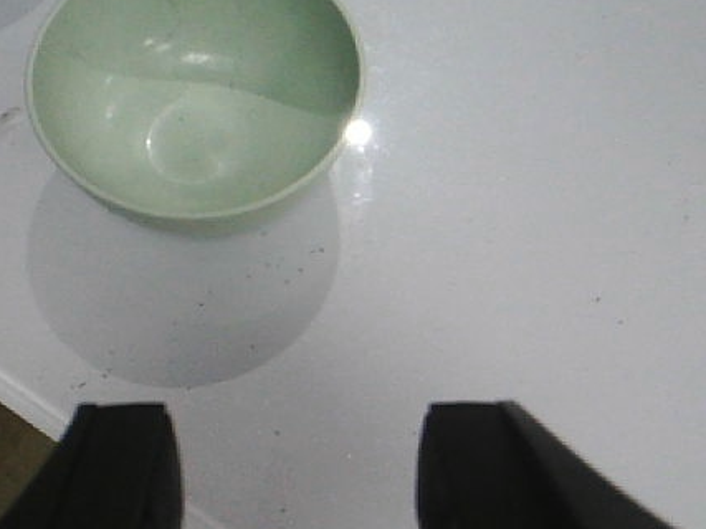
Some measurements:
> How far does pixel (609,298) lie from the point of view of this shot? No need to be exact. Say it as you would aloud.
thirty-seven centimetres
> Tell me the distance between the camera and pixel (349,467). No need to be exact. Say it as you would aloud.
thirty-two centimetres
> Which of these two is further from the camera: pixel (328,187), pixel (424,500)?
pixel (328,187)
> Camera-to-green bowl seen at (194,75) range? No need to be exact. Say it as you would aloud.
thirty-seven centimetres
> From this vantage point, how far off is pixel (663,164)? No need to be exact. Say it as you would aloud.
forty centimetres
